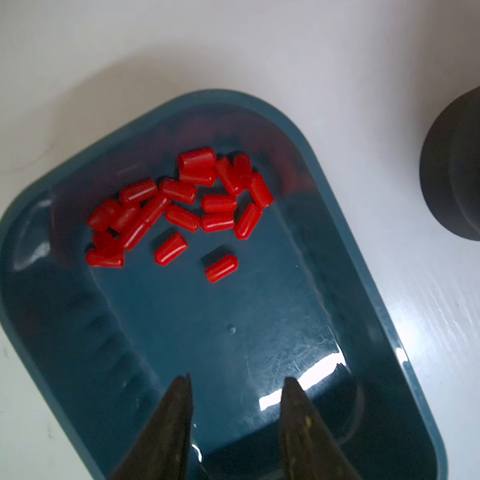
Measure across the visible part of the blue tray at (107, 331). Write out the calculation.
True size ≈ 16.8 cm
Edges: (50, 407), (364, 263)
Size in the image = sqrt((364 - 50)^2 + (407 - 263)^2) = 345 px
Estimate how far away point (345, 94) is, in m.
0.181
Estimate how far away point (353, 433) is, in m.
0.198
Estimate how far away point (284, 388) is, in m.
0.090
